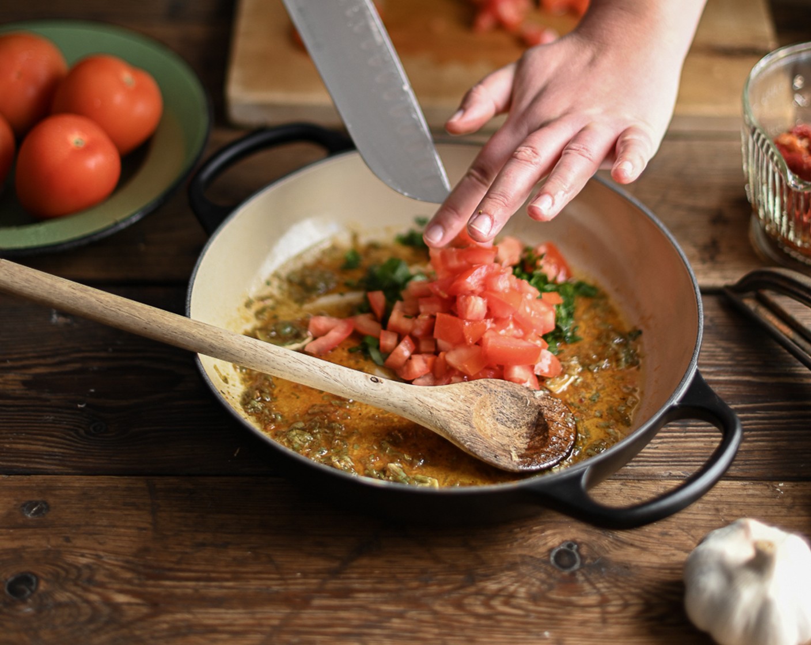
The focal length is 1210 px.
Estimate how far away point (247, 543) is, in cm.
62.9
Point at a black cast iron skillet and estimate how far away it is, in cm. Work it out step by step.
Pixel: (576, 233)
Endpoints: (191, 204), (739, 428)
Size in the image = sqrt((739 - 191)^2 + (428 - 204)^2) = 592 px
Physical size ≈ 35.7 cm
Distance from the camera = focal length * physical size / size in the image = 1210 * 35.7 / 592 = 73.0 cm
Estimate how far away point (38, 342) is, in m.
0.737
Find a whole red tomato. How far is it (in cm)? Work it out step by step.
Pixel: (112, 98)
Endpoints: (67, 74), (157, 123)
Size in the image = sqrt((157 - 67)^2 + (123 - 74)^2) = 102 px
Physical size ≈ 6.8 cm
Distance from the camera = focal length * physical size / size in the image = 1210 * 6.8 / 102 = 80.7 cm
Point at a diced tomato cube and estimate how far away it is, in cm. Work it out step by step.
Pixel: (509, 349)
Endpoints: (482, 345), (540, 356)
Size in the image = sqrt((540 - 482)^2 + (356 - 345)^2) = 59 px
Physical size ≈ 3.3 cm
Distance from the camera = focal length * physical size / size in the image = 1210 * 3.3 / 59 = 67.7 cm
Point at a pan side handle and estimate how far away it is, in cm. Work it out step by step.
Pixel: (674, 498)
Endpoints: (575, 518), (737, 417)
Size in the image = sqrt((737 - 575)^2 + (518 - 417)^2) = 191 px
Physical size ≈ 9.1 cm
Distance from the camera = focal length * physical size / size in the image = 1210 * 9.1 / 191 = 57.6 cm
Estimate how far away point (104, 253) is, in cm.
79.8
